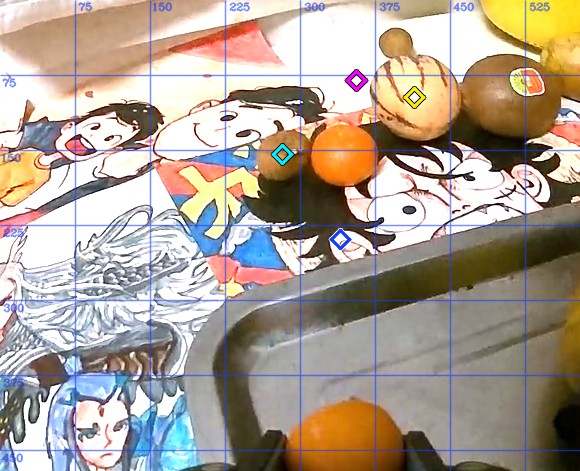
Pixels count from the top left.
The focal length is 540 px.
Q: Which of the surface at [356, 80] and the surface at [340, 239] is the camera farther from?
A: The surface at [356, 80]
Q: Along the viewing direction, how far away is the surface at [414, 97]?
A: 28.6 centimetres
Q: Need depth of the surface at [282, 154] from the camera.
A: 27.6 centimetres
